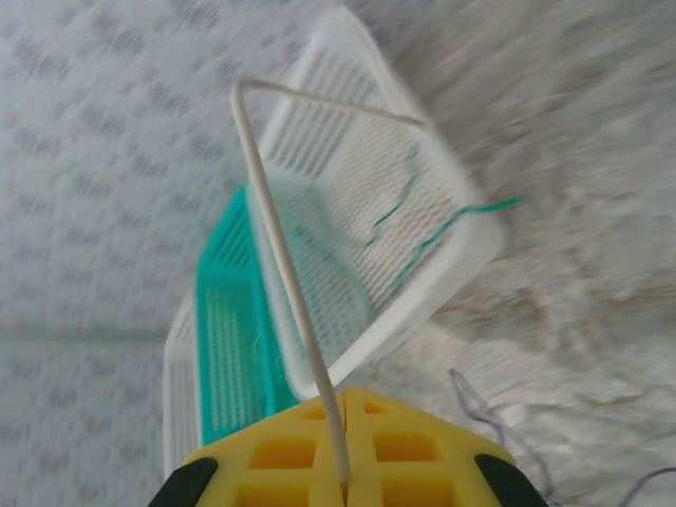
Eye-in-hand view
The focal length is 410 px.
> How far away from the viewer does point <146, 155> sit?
56.5 cm or so.
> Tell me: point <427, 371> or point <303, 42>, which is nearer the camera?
Looks like point <427, 371>.
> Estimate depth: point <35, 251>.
Somewhere near 65.7 cm.
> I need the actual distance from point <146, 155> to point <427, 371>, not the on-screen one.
roughly 46.1 cm
